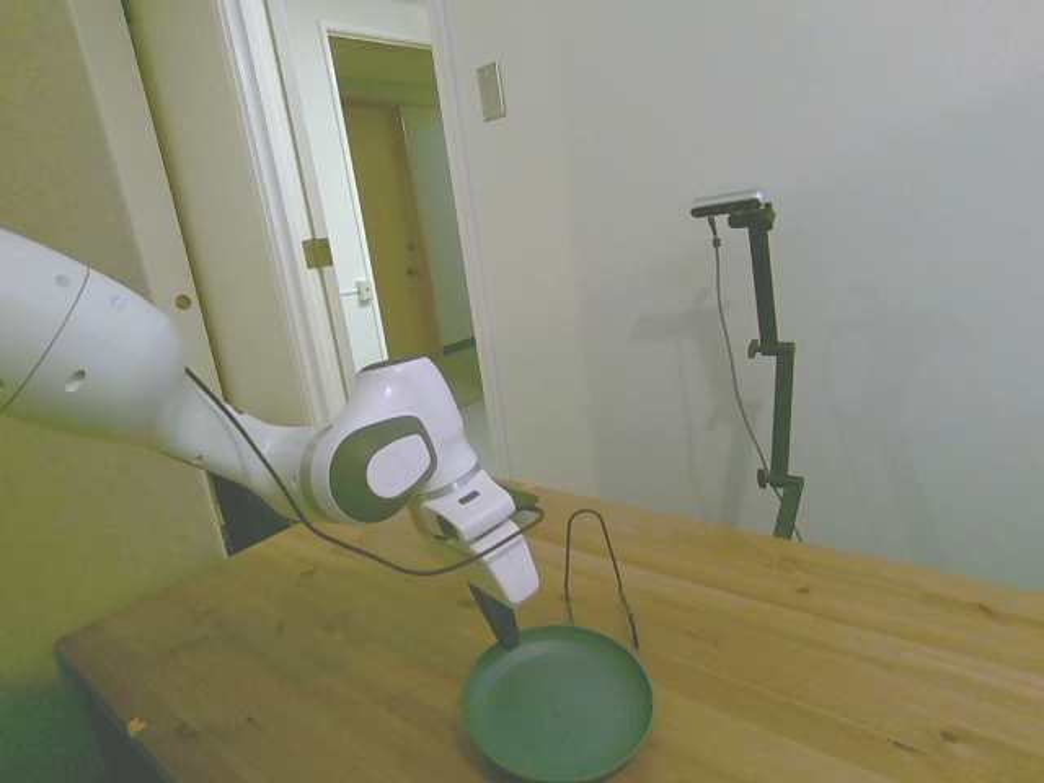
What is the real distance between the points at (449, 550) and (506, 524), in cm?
11.4
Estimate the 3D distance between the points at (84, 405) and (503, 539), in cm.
35.4
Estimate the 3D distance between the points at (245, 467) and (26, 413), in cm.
20.6
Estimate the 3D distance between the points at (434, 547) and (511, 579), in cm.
16.8
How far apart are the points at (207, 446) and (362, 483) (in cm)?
14.7
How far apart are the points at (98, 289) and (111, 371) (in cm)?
5.4
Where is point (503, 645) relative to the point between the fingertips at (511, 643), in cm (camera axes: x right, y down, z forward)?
-0.9, -0.2, -0.9
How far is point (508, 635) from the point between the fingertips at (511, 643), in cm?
2.2
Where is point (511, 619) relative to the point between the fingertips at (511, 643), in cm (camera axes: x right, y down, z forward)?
0.0, -3.4, -1.8
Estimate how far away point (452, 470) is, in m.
0.63
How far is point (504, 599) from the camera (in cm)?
60.7
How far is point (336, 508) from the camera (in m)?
0.54
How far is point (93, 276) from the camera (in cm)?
42.1
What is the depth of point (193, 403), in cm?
54.3
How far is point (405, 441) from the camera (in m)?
0.57
